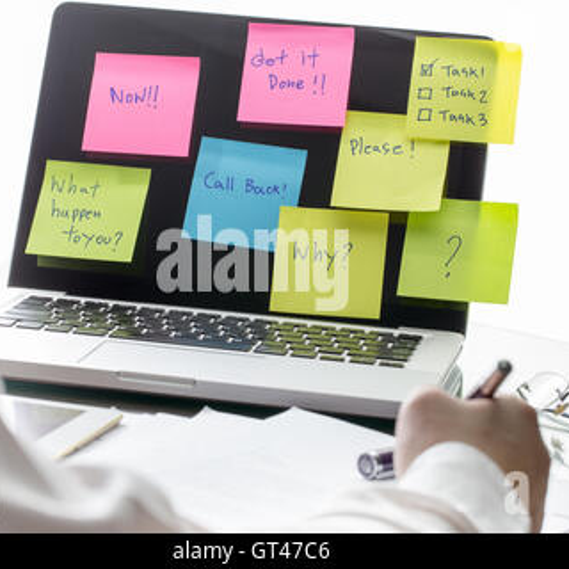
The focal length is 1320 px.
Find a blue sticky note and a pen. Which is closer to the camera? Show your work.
Blue sticky note: at (242, 191), depth: about 95.0 cm
Pen: at (386, 457), depth: about 71.0 cm
Comparison: 71.0 < 95.0
Closer to the camera: pen
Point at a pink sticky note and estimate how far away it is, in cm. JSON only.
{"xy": [296, 75], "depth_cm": 96.1}
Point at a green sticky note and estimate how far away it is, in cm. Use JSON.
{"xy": [89, 212], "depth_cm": 96.5}
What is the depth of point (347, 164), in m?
0.934
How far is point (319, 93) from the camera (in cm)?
94.8
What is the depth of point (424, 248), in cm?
91.6
